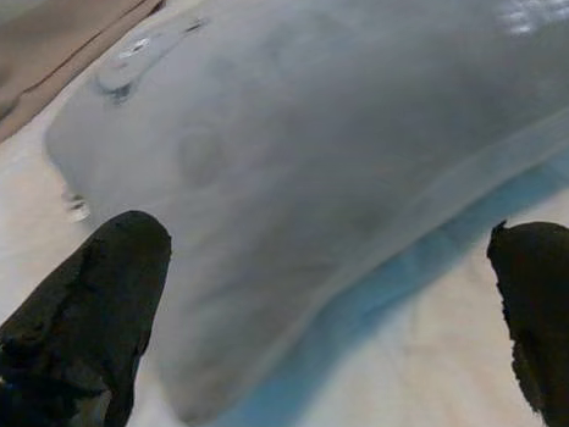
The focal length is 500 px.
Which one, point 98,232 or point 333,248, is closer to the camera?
point 98,232

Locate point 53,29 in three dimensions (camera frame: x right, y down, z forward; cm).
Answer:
(-26.4, -21.0, 56.0)

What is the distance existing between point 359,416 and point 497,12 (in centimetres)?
22.2

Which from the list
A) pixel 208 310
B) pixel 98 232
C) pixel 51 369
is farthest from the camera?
pixel 208 310

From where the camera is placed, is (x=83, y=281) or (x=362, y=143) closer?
(x=83, y=281)

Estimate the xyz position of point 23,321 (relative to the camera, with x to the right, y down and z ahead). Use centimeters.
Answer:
(-3.5, 1.5, 6.7)

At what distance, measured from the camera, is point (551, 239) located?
3.40 inches

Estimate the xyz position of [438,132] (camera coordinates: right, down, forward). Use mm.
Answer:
(72, -38, 227)

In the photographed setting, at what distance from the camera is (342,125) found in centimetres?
21.1

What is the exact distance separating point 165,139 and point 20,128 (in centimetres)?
34.4

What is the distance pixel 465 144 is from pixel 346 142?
0.222 ft

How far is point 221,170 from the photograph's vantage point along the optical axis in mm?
200

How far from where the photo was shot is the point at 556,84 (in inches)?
10.33

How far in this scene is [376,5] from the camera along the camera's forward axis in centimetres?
24.8

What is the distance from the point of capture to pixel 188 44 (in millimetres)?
254

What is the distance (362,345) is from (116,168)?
161 millimetres

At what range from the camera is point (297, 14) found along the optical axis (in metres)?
0.248

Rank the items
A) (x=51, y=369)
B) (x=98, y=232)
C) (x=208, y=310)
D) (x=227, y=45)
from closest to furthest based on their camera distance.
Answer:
(x=51, y=369), (x=98, y=232), (x=208, y=310), (x=227, y=45)

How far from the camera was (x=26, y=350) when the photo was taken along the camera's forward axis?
0.063 meters

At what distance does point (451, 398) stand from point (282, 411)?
0.284ft

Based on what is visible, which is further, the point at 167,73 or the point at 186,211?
the point at 167,73

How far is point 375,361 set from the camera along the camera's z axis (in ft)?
0.886

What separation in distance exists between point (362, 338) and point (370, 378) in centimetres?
2.4
